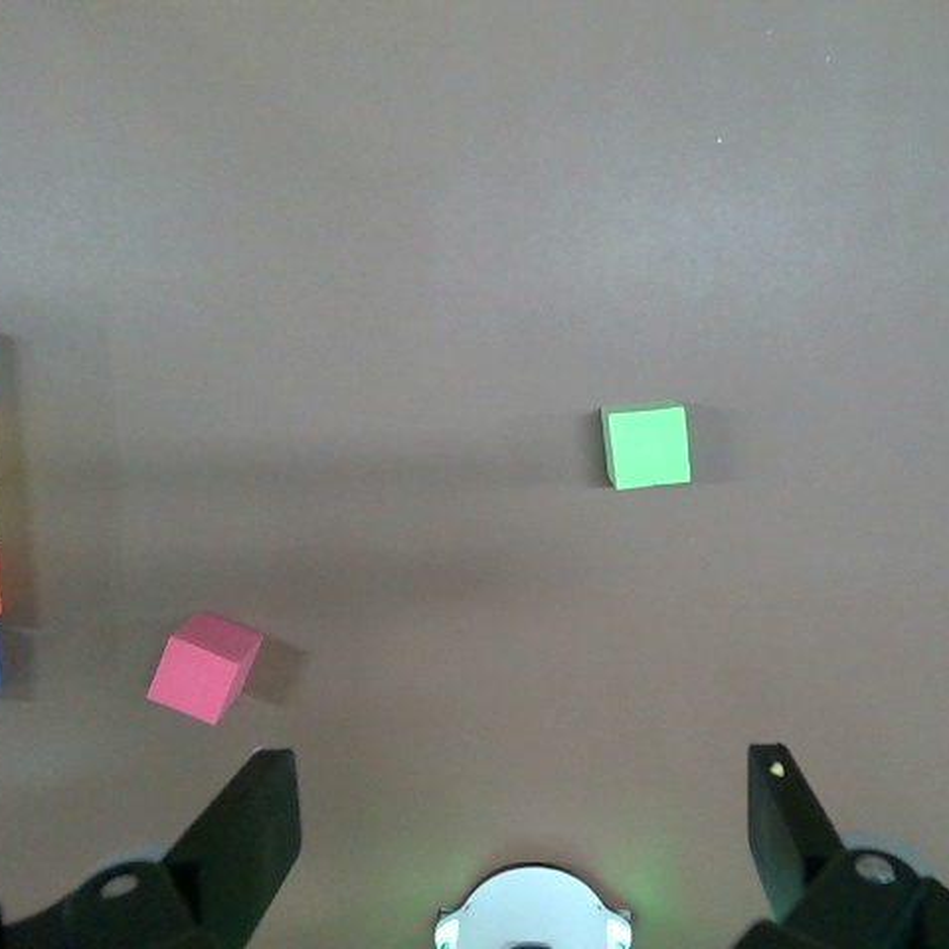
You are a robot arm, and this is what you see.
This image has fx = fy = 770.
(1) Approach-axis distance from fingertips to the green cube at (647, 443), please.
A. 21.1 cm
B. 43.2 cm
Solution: B. 43.2 cm
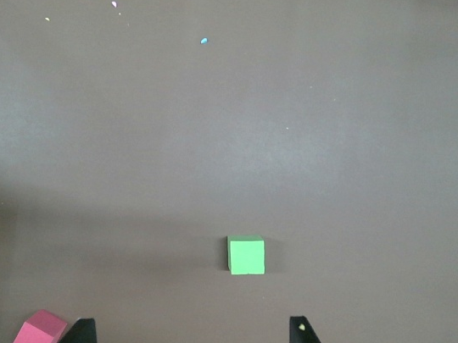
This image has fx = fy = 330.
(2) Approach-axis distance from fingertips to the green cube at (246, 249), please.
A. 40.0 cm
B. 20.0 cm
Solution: A. 40.0 cm
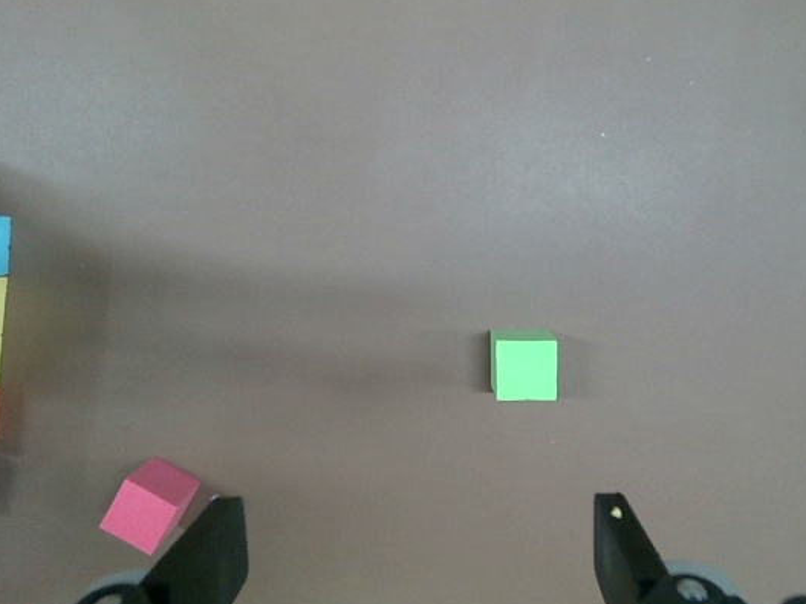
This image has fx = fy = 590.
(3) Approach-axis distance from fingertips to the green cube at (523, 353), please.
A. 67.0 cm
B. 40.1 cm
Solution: B. 40.1 cm
